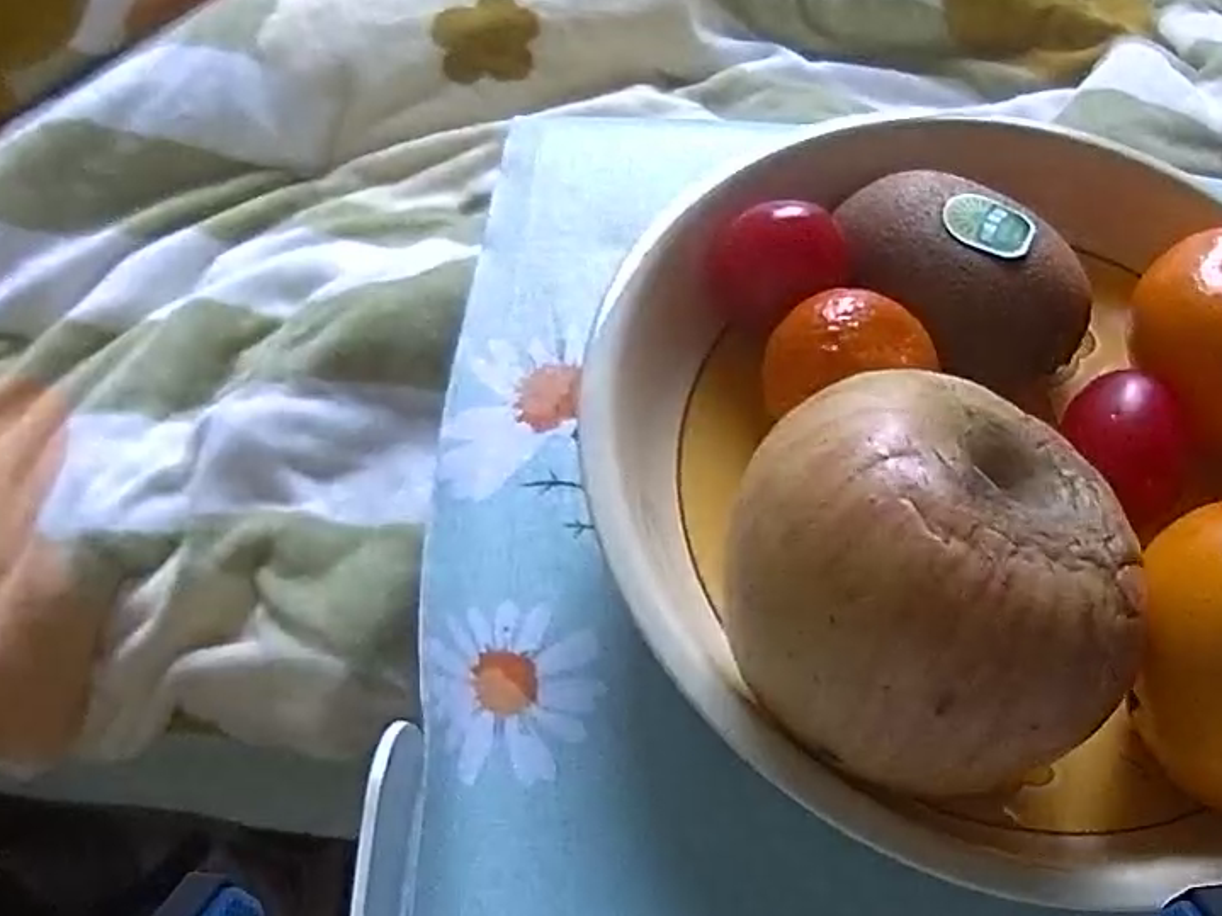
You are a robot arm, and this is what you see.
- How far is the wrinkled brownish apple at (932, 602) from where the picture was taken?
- 14.3 cm.
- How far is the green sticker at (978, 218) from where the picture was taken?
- 21.9 cm.
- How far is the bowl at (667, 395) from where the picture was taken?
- 22.5 cm.
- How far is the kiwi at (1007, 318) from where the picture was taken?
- 21.6 cm.
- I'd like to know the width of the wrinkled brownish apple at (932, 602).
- 6.7 cm.
